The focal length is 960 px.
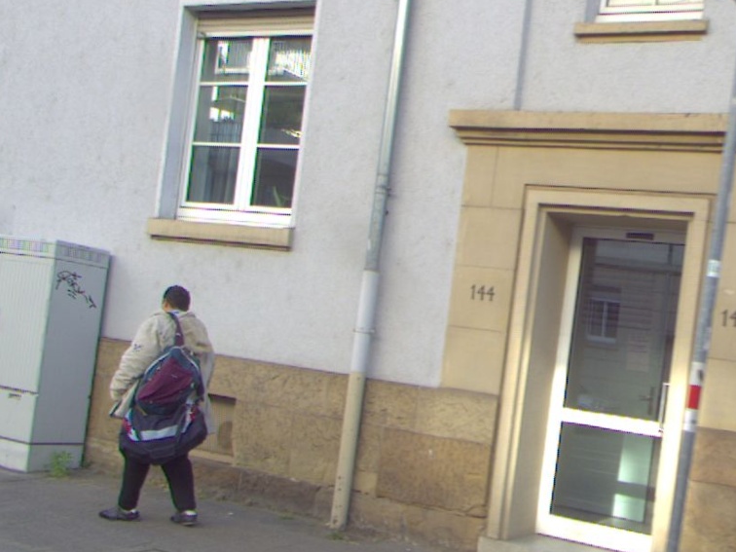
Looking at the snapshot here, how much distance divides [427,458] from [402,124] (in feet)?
7.71

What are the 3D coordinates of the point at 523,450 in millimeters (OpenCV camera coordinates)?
(1057, 1146, 6508)

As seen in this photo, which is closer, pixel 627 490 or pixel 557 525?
pixel 557 525

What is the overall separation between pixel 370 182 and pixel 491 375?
175cm

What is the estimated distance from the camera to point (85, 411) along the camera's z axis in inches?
347

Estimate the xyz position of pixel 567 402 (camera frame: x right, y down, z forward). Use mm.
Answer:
(1414, 860, 6762)

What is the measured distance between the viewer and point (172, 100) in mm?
8828

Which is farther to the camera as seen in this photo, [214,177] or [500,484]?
[214,177]

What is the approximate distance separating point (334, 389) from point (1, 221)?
4.15 m

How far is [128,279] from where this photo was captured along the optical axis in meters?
8.83

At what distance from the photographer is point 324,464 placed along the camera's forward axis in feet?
24.0

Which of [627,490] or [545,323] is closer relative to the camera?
[545,323]

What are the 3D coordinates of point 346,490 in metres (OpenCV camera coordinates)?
(-0.16, 1.49, 7.05)

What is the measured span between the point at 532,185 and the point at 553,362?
121 centimetres

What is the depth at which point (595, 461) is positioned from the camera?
801 cm

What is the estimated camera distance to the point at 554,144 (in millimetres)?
6503

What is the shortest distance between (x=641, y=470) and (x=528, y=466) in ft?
5.56

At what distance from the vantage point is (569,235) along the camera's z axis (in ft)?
22.3

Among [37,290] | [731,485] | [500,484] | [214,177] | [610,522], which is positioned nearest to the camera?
[731,485]

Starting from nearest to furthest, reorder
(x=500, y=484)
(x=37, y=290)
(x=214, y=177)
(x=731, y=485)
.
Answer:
(x=731, y=485) < (x=500, y=484) < (x=37, y=290) < (x=214, y=177)

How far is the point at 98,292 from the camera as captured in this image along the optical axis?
887 cm

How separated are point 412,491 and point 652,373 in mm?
2368

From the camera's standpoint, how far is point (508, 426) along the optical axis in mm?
6471
